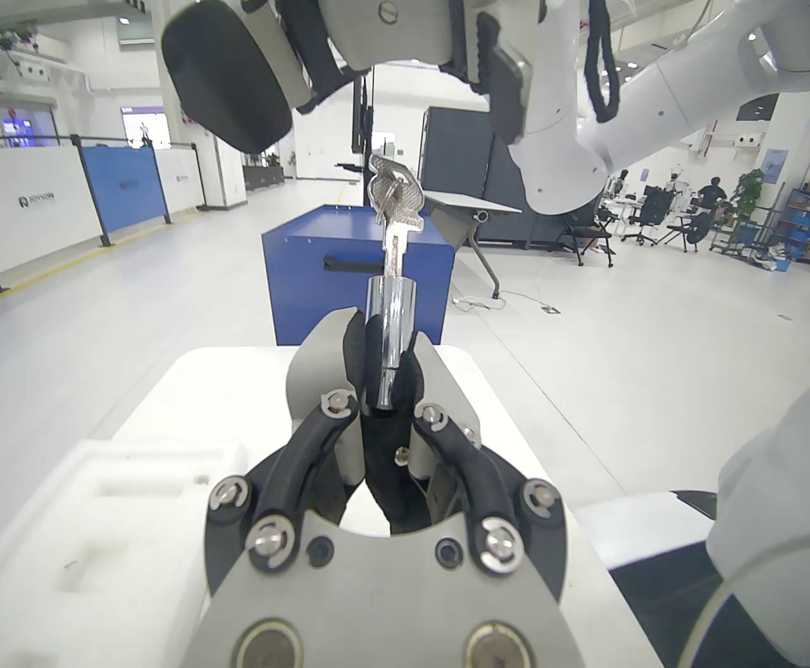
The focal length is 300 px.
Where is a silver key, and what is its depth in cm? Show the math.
Location: (395, 193)
Endpoints: (377, 217), (421, 209)
Apparent size = √((421 - 377)² + (217 - 209)²) = 45 px
Physical size ≈ 2.0 cm
Depth = focal length × physical size / apparent size = 300 × 2.0 / 45 = 13.3 cm
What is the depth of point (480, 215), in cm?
246.0
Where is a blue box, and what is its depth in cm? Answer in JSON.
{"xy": [342, 240], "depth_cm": 63.2}
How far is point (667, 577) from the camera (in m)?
0.517
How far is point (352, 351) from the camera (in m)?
0.108
